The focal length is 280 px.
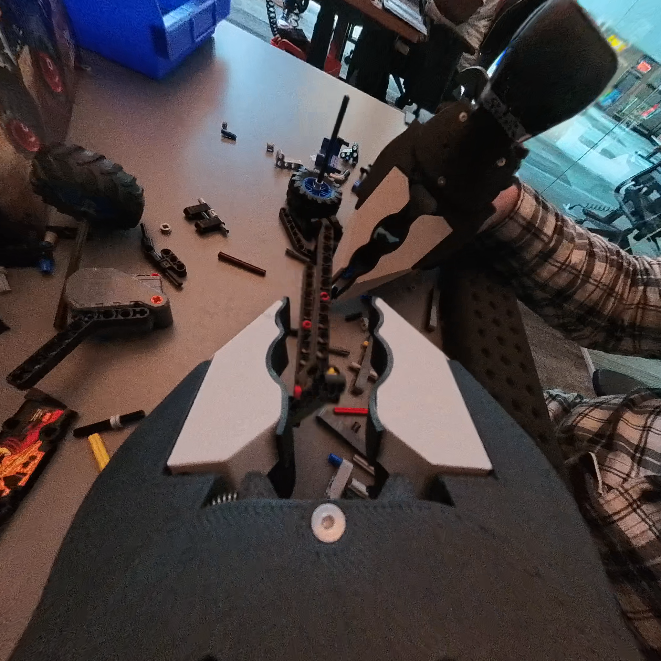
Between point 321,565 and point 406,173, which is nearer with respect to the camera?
point 321,565

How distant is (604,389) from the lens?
1.565 feet

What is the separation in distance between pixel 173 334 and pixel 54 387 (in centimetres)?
6.4

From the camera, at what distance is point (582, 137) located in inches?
133.07

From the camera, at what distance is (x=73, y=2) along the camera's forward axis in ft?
0.851

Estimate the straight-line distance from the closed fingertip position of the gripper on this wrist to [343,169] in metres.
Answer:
0.278

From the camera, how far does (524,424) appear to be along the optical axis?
226 mm

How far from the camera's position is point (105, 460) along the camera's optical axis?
142mm

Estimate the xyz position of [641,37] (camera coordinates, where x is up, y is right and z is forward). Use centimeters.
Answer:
(281.9, 299.1, 266.7)

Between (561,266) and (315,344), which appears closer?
(315,344)

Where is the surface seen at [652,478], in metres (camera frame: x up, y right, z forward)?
(-0.133, 0.289, 0.249)

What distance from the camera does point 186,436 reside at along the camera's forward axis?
0.068 meters

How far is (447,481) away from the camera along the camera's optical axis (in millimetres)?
59

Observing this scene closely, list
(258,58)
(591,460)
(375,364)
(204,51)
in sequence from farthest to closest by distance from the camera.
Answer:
(258,58)
(204,51)
(591,460)
(375,364)

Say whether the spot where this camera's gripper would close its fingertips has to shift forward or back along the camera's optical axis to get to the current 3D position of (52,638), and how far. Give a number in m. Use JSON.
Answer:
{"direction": "back", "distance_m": 0.111}

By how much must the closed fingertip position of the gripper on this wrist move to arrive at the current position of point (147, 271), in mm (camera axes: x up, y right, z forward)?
(27, -133, 50)

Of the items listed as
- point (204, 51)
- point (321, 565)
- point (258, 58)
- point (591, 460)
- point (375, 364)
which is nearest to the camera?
point (321, 565)

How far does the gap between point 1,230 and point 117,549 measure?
8.18 inches

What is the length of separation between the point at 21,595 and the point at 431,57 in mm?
1933

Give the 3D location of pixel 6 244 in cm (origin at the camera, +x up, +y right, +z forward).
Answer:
(5.1, -19.2, 16.5)

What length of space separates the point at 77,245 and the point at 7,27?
12.6 centimetres

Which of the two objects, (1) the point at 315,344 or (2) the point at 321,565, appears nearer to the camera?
(2) the point at 321,565

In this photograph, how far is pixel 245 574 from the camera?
43 mm

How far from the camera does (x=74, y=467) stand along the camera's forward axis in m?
0.140

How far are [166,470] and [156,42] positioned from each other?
410 mm

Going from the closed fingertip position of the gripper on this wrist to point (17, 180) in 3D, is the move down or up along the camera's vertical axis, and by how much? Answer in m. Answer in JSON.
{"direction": "up", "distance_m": 0.072}

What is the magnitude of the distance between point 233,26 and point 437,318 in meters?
0.558
